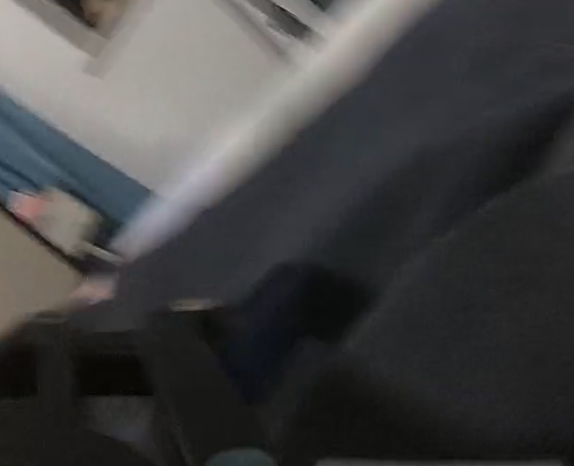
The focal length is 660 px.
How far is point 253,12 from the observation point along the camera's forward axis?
3.988 ft

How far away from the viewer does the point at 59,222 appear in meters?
1.886

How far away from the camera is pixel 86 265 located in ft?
4.975

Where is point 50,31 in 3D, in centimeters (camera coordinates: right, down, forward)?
(-68.7, -52.6, 173.5)

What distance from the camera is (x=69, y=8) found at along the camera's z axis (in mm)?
1784

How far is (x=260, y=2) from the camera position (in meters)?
1.268

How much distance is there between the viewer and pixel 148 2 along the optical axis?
1624mm

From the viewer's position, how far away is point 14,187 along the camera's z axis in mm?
2008

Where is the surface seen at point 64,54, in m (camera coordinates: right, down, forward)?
(-0.649, -0.474, 1.777)

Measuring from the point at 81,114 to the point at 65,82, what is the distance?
0.362ft

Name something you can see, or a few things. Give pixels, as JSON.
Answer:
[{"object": "trousers", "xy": [454, 122]}]

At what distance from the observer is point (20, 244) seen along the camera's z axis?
55.23 inches
